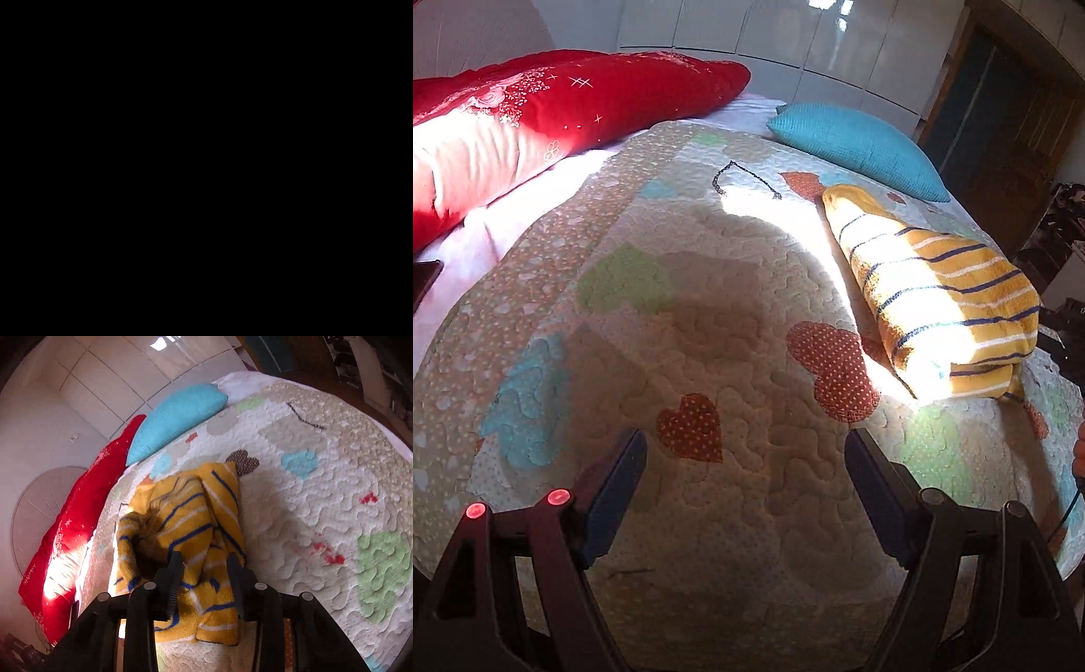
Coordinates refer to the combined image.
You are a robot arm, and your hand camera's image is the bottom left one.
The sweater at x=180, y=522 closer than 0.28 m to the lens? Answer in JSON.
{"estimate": true}
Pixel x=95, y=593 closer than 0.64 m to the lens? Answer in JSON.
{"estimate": true}
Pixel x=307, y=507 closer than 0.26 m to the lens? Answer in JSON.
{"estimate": true}
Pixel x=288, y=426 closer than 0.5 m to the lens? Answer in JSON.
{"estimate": true}
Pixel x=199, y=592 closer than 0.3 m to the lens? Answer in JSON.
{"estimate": true}
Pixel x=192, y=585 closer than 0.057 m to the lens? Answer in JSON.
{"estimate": false}
